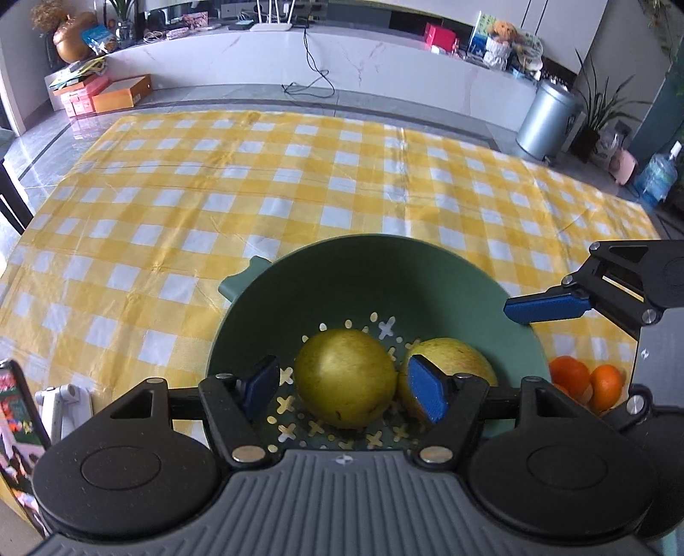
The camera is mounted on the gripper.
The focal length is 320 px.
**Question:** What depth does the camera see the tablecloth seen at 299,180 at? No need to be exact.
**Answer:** Roughly 14 inches

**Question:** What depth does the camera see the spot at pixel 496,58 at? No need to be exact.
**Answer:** Roughly 49 inches

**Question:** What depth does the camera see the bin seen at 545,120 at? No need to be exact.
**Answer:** Roughly 47 inches

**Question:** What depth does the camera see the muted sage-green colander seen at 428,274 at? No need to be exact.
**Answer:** Roughly 9 inches

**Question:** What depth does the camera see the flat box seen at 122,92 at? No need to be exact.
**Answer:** Roughly 45 inches

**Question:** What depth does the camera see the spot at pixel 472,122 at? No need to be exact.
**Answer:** Roughly 56 inches

